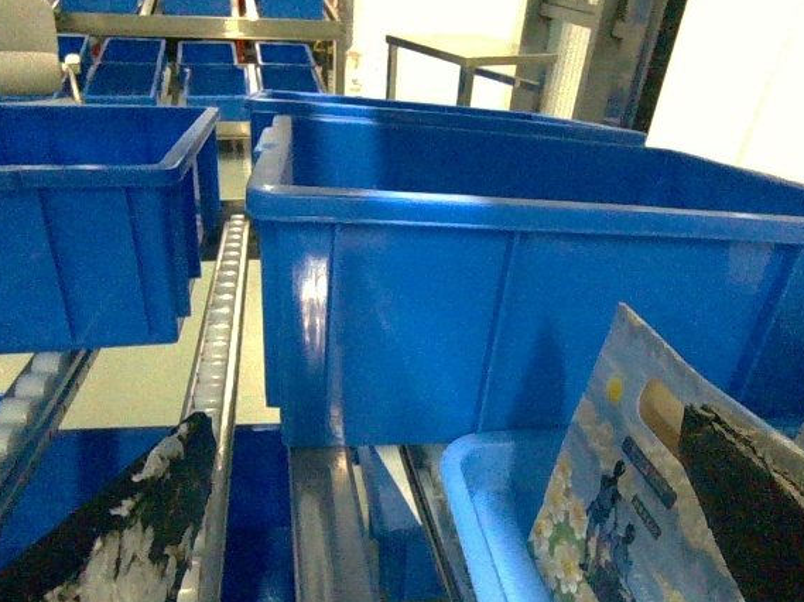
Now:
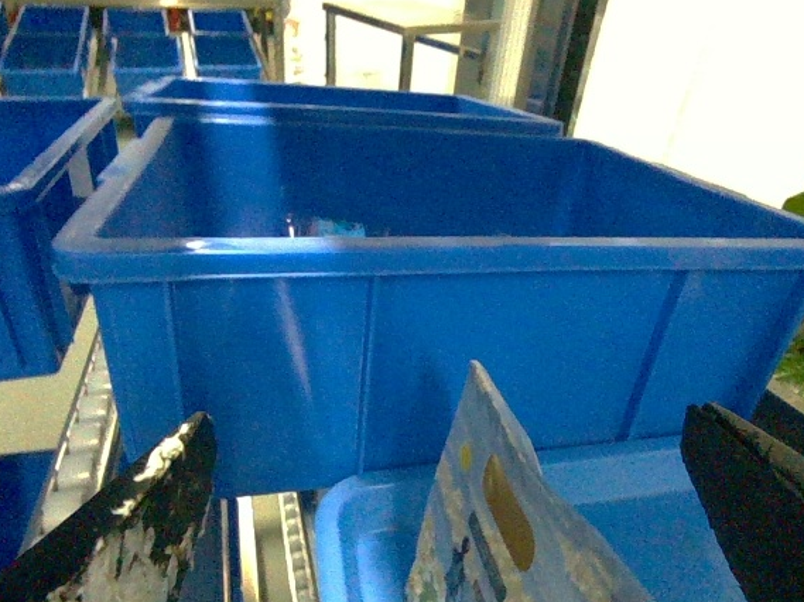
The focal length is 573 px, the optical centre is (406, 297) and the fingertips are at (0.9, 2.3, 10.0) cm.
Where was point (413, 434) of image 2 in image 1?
[531, 395]
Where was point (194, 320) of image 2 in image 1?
[354, 261]
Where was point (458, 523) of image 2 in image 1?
[607, 452]
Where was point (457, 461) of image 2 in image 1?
[603, 397]
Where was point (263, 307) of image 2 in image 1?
[415, 254]
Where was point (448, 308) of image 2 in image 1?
[577, 268]
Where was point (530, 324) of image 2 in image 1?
[651, 290]
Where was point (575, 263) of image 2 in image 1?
[699, 232]
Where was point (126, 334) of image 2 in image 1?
[292, 271]
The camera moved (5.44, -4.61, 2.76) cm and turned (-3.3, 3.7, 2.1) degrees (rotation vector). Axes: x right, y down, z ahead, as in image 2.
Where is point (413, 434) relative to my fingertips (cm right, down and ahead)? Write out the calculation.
Match in image 1: (531, 395)
Lens distortion: small
With the camera's turn undone = (531, 395) rotated by (3.3, -3.7, -2.1) degrees = (495, 356)
Shift in x = 495 - 413 = 82 px
Pixels from centre = 495 - 406 = 89 px
Depth = (focal length * move right - pixels from centre * move ahead) / shift = (573 * 5.44 - 89 * 2.76) / 82 = (3117.12 - 245.64) / 82 = 2871.48 / 82 = 35.0 cm
Right of the camera = (x - centre x) * depth / focal length = (413 - 406) * 35.0 / 573 = 0.4 cm
Down from the camera = (y - centre y) * depth / focal length = (434 - 297) * 35.0 / 573 = 8.4 cm
From the fingertips = (right, down, depth) - fingertips = (0.4, 8.4, 35.0) - (0.9, 2.3, 10.0) = (-0.5, 6.1, 25.0) cm
Between the fingers? no
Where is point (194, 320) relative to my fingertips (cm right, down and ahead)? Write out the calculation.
Match in image 1: (354, 261)
Lens distortion: small
With the camera's turn undone = (354, 261) rotated by (3.3, -3.7, -2.1) degrees = (314, 230)
Shift in x = 314 - 194 = 120 px
Pixels from centre = 314 - 406 = -92 px
Depth = (focal length * move right - pixels from centre * move ahead) / shift = (573 * 5.44 - (-92) * 2.76) / 120 = (3117.12 - (-253.92)) / 120 = 3371.04 / 120 = 28.1 cm
Right of the camera = (x - centre x) * depth / focal length = (194 - 406) * 28.1 / 573 = -10.4 cm
Down from the camera = (y - centre y) * depth / focal length = (320 - 297) * 28.1 / 573 = 1.1 cm
From the fingertips = (right, down, depth) - fingertips = (-10.4, 1.1, 28.1) - (0.9, 2.3, 10.0) = (-11.3, -1.2, 18.1) cm
Between the fingers? no
